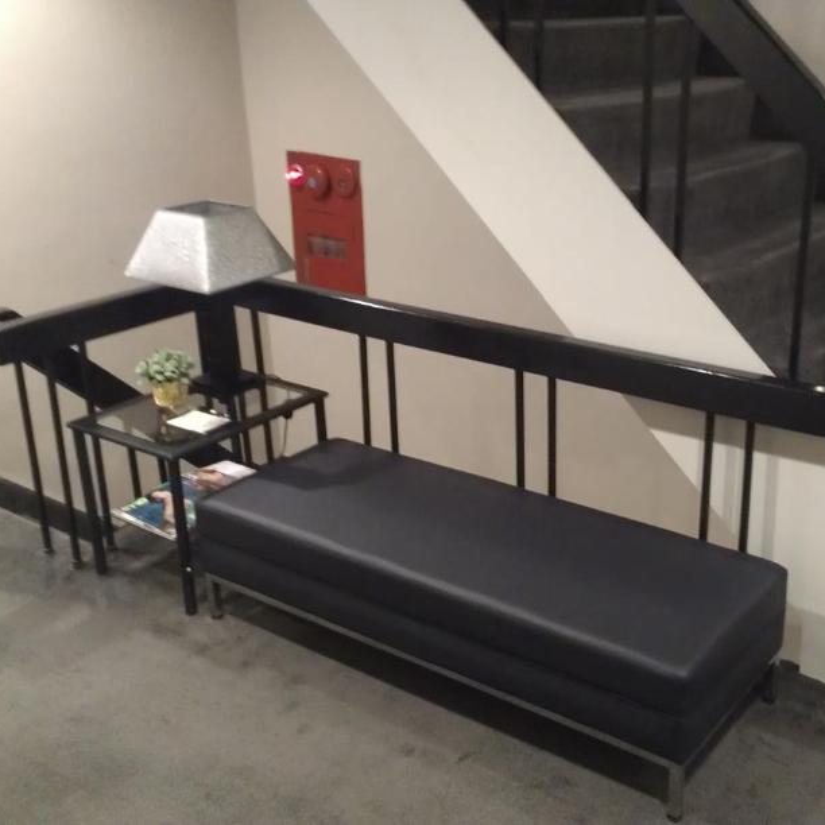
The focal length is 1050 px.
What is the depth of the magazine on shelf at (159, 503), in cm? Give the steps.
Edge pixels: (136, 528), (251, 468)
Real size ≈ 33.1 cm
Size in pixels = √((251 − 136)² + (528 − 468)²) = 130 px
Distance = focal length × real size / size in pixels = 1050 × 33.1 / 130 = 267.3 cm
